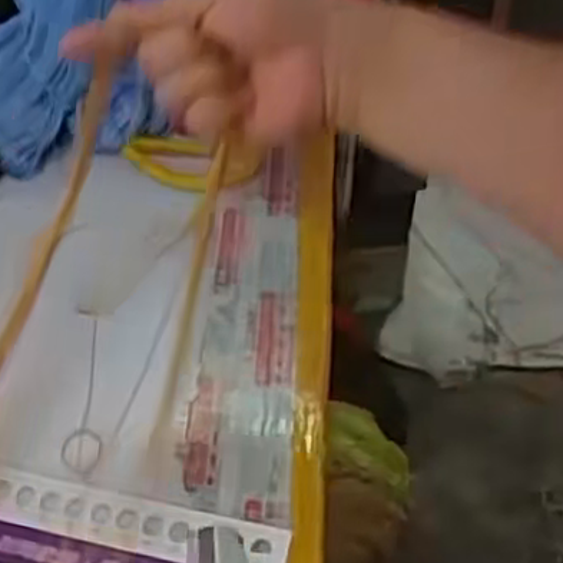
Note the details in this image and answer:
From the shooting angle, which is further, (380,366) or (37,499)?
(380,366)

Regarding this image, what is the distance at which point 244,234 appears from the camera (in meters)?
0.648

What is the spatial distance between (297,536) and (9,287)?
29.5 cm

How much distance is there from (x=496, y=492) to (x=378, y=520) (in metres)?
0.410

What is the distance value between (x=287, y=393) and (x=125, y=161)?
23.5 cm

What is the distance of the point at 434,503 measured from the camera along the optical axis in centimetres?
121.7

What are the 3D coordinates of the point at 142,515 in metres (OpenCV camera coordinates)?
(-0.068, 0.114, 0.477)

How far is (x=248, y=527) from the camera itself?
47.7cm

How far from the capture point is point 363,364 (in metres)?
1.383

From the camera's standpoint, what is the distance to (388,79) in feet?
1.516

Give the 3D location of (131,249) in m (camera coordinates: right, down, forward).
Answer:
(-0.106, -0.022, 0.697)

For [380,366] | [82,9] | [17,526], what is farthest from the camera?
[380,366]

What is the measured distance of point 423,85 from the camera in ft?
1.511

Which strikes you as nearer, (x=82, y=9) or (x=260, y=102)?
(x=260, y=102)

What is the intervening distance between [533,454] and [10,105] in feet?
2.885

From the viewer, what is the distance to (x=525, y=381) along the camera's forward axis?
4.617 feet

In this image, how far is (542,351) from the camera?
144.4 centimetres

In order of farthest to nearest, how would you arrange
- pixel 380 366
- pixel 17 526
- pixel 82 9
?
pixel 380 366, pixel 82 9, pixel 17 526

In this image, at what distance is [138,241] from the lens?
693mm

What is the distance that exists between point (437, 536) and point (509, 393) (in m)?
0.278

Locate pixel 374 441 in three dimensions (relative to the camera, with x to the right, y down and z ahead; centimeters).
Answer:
(8.3, 14.7, 92.2)

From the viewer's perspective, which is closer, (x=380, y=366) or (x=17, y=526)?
(x=17, y=526)

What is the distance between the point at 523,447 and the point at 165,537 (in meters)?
0.920
